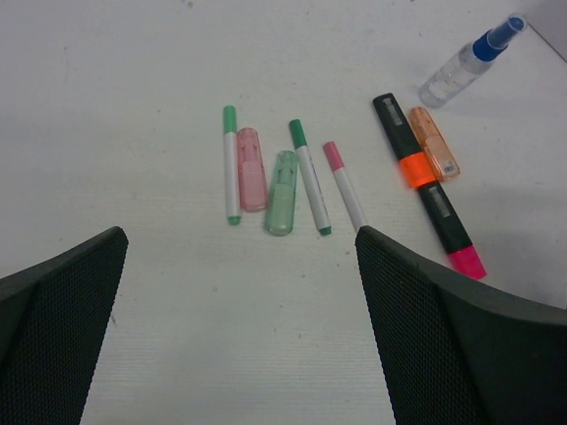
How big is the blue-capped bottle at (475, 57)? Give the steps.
True size ~ 12.5 cm
Edges: (422, 100), (524, 19)
Size in the image = sqrt((524 - 422)**2 + (100 - 19)**2) = 130 px
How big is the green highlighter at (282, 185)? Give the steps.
True size ~ 8.6 cm
Edges: (278, 235), (285, 151)
Size in the image = sqrt((285 - 278)**2 + (235 - 151)**2) = 84 px
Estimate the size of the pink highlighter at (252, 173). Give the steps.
True size ~ 8.6 cm
Edges: (249, 128), (255, 210)
Size in the image = sqrt((255 - 249)**2 + (210 - 128)**2) = 82 px
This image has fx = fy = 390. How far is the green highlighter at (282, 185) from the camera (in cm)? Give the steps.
Distance from the camera = focal length * true size / size in the image = 390 * 8.6 / 84 = 39.9 cm
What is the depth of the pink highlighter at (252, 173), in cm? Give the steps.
Distance from the camera = focal length * true size / size in the image = 390 * 8.6 / 82 = 40.9 cm
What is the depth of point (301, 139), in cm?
39.6
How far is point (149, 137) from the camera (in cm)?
39.3
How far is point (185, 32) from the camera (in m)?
0.422
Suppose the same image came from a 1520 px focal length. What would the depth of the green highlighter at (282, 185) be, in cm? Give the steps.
Distance from the camera = focal length * true size / size in the image = 1520 * 8.6 / 84 = 155.6 cm
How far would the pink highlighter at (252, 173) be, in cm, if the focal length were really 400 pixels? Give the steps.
Distance from the camera = focal length * true size / size in the image = 400 * 8.6 / 82 = 42.0 cm
